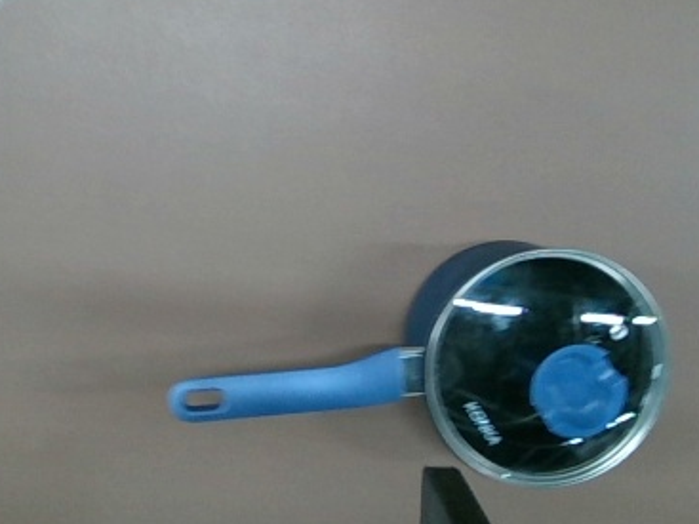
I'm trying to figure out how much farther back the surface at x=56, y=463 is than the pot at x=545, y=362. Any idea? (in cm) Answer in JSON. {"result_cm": 8.5}
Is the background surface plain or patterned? Plain
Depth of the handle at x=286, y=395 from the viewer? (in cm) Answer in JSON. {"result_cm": 49.8}
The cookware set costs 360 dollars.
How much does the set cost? The set costs 360 dollars.
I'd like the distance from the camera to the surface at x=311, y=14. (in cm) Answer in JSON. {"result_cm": 55.4}
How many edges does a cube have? A cube has 12 edges.
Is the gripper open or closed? Can't tell from this view
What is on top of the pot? Lid
